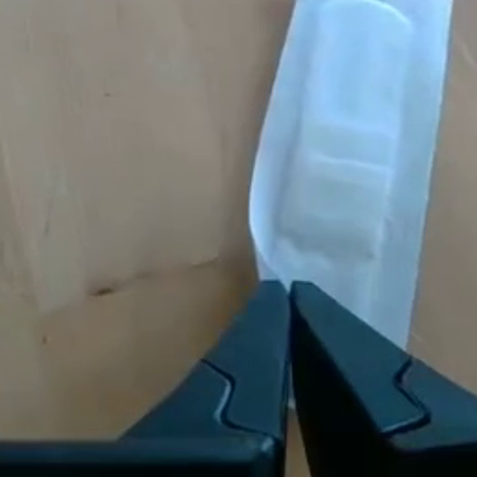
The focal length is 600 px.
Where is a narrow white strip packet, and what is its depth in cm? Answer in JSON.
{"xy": [352, 119], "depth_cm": 9.6}
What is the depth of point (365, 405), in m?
0.066
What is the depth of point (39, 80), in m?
0.096
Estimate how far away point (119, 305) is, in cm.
9.1
